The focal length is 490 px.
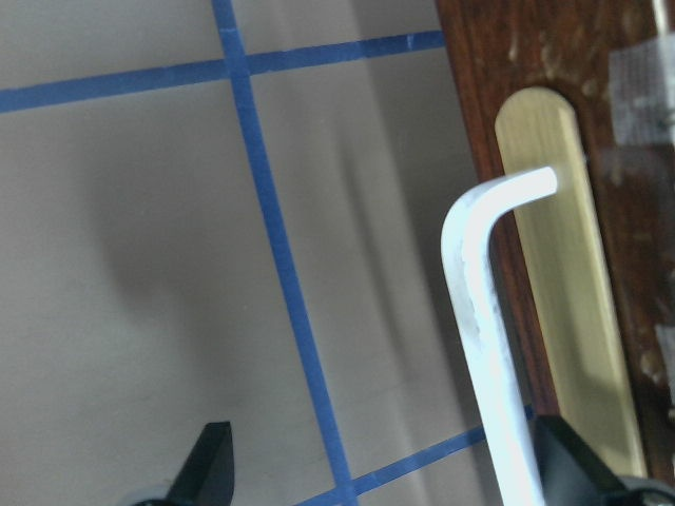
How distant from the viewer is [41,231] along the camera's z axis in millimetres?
224

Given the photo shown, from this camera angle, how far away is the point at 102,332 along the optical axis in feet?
0.77

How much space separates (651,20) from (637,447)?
109mm

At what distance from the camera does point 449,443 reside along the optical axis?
29.8 centimetres

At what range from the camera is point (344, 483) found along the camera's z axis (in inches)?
10.95

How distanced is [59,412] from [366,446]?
0.16m

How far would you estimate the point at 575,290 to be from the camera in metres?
0.14

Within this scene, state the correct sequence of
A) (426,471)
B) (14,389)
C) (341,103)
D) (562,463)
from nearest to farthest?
(562,463) → (14,389) → (341,103) → (426,471)

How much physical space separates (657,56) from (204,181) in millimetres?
196

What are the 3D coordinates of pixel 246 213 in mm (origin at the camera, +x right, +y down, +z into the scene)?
(-49, -21, 253)

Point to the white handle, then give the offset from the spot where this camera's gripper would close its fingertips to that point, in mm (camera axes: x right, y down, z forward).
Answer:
[474,315], offset (22, -42, -33)

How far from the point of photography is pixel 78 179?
0.23m

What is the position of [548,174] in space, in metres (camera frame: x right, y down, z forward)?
(0.056, -0.022, 0.132)

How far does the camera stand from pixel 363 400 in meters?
0.28

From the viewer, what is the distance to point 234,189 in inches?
9.85

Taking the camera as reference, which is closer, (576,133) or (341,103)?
(576,133)

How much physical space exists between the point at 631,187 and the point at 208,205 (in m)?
0.19

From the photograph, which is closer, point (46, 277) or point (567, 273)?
point (567, 273)
